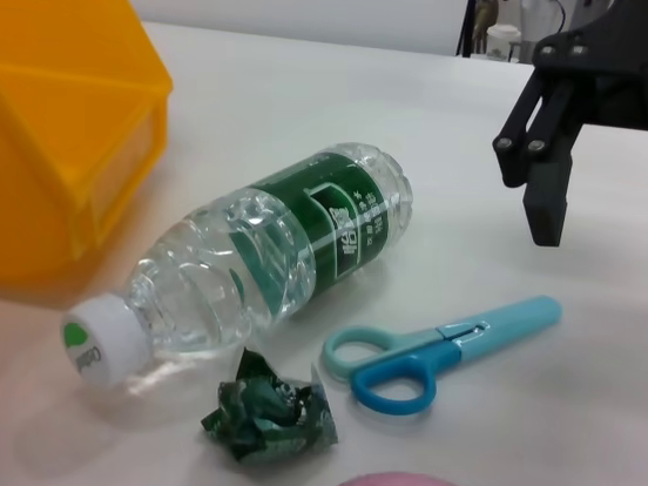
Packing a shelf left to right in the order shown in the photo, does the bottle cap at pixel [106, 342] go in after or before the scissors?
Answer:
Before.
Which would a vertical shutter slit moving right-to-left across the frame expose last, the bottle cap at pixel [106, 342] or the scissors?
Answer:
The bottle cap.
